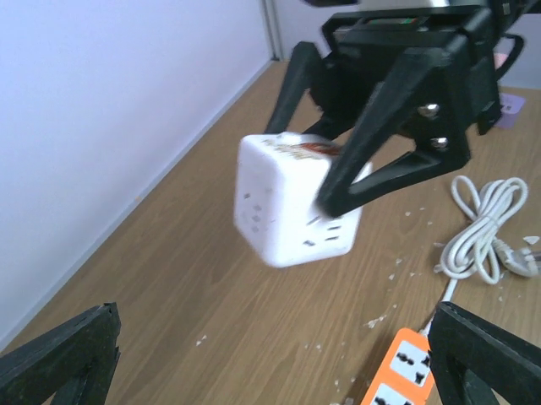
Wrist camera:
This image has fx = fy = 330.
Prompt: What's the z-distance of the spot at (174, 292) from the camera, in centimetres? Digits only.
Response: 47.3

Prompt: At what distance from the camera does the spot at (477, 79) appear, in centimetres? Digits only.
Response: 14.7

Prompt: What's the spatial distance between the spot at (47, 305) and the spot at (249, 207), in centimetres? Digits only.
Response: 48.5

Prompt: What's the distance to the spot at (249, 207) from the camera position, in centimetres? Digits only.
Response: 17.9

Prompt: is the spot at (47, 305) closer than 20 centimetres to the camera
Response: No.

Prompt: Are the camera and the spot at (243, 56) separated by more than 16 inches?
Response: Yes.

